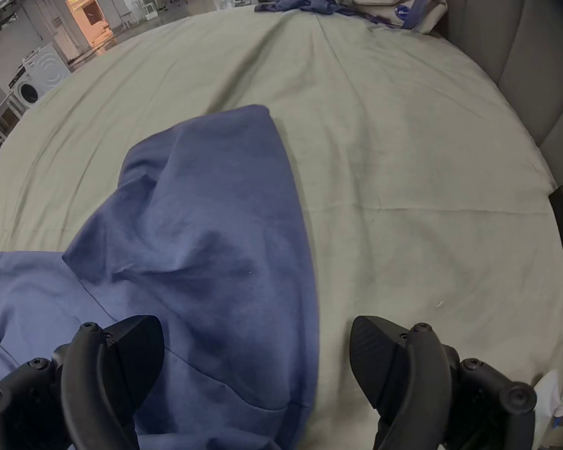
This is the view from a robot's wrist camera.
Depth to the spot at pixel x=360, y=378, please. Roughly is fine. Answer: 11 cm
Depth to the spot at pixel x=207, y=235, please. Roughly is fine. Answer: 16 cm
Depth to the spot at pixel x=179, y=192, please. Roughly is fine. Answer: 17 cm
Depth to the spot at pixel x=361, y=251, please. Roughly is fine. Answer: 12 cm
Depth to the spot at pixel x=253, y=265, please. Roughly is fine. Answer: 16 cm
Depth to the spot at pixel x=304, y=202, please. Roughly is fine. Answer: 14 cm
